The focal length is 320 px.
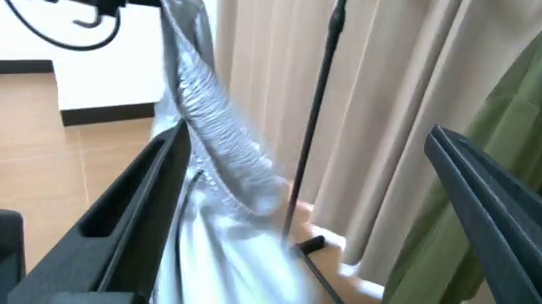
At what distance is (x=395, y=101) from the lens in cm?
82.9

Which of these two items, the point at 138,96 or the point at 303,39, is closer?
the point at 303,39

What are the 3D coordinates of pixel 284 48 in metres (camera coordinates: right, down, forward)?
(0.050, -0.359, 1.112)

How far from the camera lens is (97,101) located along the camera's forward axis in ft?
5.805

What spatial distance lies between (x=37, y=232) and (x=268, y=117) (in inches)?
36.95

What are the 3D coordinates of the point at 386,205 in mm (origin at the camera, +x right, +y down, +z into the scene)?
(356, 165, 975)

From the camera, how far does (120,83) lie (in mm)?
1779

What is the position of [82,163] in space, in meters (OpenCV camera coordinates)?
(-0.834, 0.053, 1.467)

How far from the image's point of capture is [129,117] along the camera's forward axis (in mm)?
1832

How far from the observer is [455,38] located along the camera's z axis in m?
0.673

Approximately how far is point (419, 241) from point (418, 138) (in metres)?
0.352

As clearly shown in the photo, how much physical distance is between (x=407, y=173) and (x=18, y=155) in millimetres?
1636

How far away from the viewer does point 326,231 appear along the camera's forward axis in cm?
116.7

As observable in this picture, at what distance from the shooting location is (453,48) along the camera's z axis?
26.88 inches

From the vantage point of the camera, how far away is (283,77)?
117.4cm

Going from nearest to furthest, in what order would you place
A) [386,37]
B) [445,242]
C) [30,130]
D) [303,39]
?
[445,242] → [386,37] → [303,39] → [30,130]

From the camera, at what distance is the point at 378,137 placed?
89.2 cm

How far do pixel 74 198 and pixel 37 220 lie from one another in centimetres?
13.8

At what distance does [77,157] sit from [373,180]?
1303mm

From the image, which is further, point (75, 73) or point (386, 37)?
point (75, 73)

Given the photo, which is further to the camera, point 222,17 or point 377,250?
point 222,17

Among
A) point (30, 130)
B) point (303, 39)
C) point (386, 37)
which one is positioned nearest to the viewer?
point (386, 37)

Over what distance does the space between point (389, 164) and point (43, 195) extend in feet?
4.241
